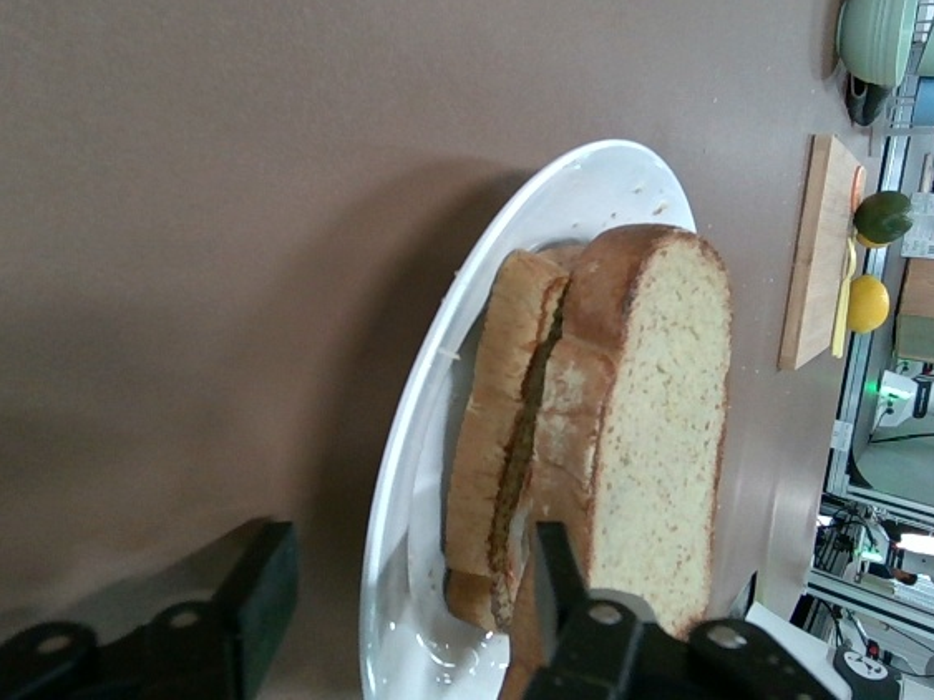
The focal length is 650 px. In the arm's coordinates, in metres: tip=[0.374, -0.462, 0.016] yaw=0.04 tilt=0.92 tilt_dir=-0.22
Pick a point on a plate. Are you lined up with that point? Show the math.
Plate: pixel (609, 184)
Spot straight below the gripper: (350, 519)
Offset right in the image ≈ 0.093 m
Offset up in the image ≈ 0.084 m
Image right, in the arm's axes = (cos(yaw), sin(yaw)) = (cos(0.04), sin(0.04)) = (0.999, 0.040)
Image up, in the arm's axes = (-sin(yaw), cos(yaw)) = (-0.040, 0.999)
Move = offset right × image right + offset up × image up = 0.093 × (0.999, 0.040) + 0.084 × (-0.040, 0.999) = (0.090, 0.088) m
Target = tip + move = (0.374, -0.462) + (0.090, 0.088) = (0.464, -0.374) m
Distance to move = √(0.090² + 0.088²) = 0.126 m
Lined up (within 0.02 m)? 0.126 ≥ 0.02, so no
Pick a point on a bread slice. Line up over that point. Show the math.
Bread slice: pixel (521, 325)
Spot straight below the gripper: (350, 519)
Offset right in the image ≈ 0.029 m
Offset up in the image ≈ 0.056 m
Image right, in the arm's axes = (cos(yaw), sin(yaw)) = (cos(0.04), sin(0.04)) = (0.999, 0.040)
Image up, in the arm's axes = (-sin(yaw), cos(yaw)) = (-0.040, 0.999)
Move = offset right × image right + offset up × image up = 0.029 × (0.999, 0.040) + 0.056 × (-0.040, 0.999) = (0.027, 0.057) m
Target = tip + move = (0.374, -0.462) + (0.027, 0.057) = (0.401, -0.405) m
Distance to move = √(0.027² + 0.057²) = 0.063 m
Lined up to begin with (within 0.02 m)? 0.063 ≥ 0.02, so no
